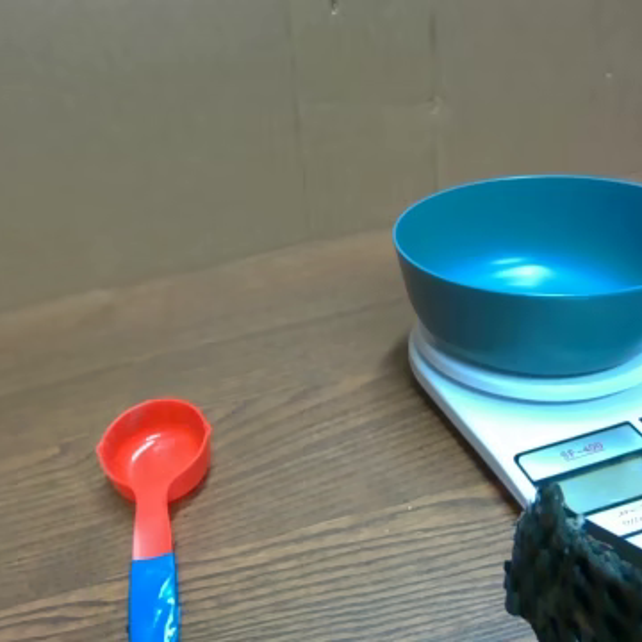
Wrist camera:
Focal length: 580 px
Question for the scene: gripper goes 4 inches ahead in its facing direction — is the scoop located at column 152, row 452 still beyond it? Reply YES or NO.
YES
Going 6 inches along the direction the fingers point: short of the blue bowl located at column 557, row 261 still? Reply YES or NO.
YES
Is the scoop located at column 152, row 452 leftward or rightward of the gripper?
left
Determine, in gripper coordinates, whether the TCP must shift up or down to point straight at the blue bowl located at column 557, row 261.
down
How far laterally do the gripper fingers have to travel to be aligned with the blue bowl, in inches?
8.4 right
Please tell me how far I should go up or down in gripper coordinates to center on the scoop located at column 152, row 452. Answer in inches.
5.9 down
